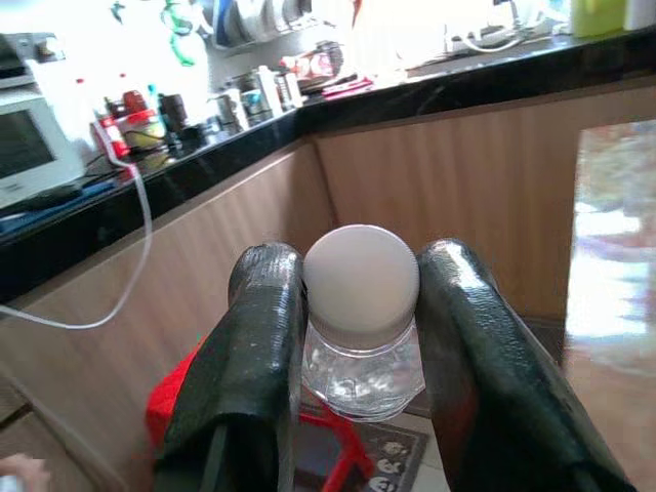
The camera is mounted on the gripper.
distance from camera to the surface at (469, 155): 1153 mm.
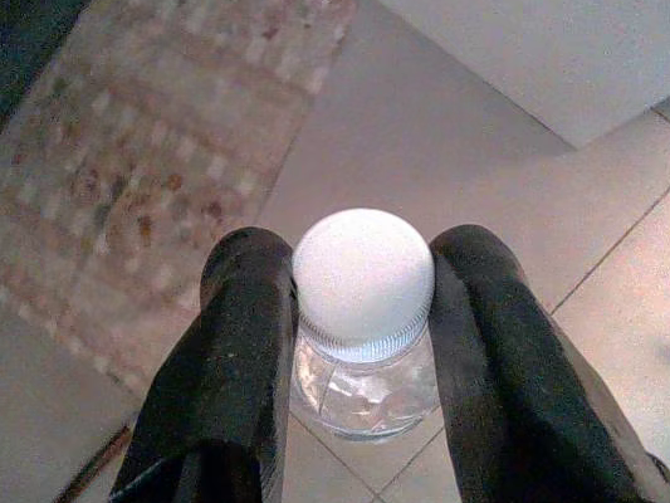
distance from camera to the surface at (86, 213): 741 mm.
